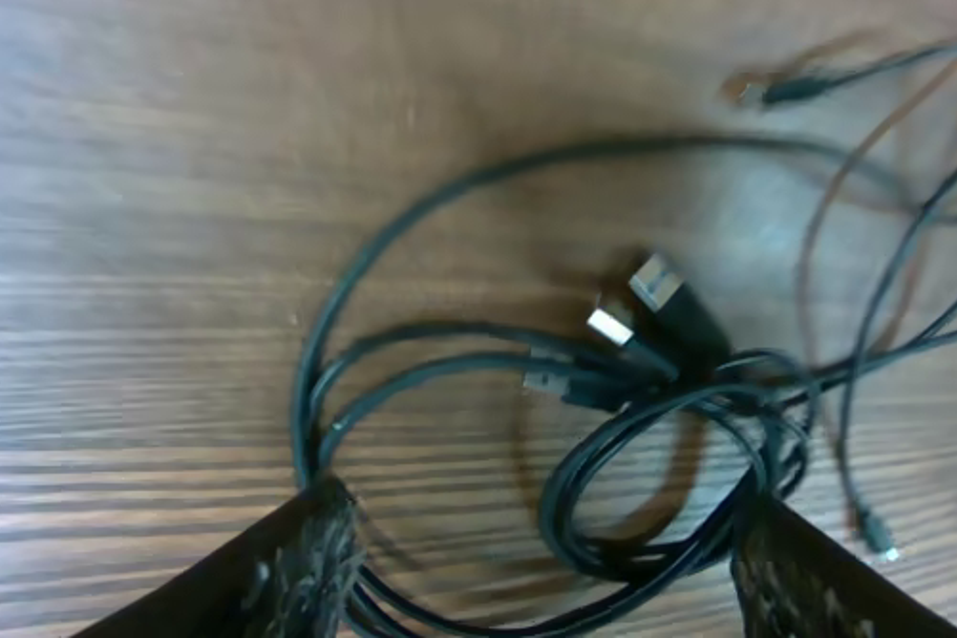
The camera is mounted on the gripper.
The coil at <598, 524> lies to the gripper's right.
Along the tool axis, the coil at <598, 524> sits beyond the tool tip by 8 centimetres.
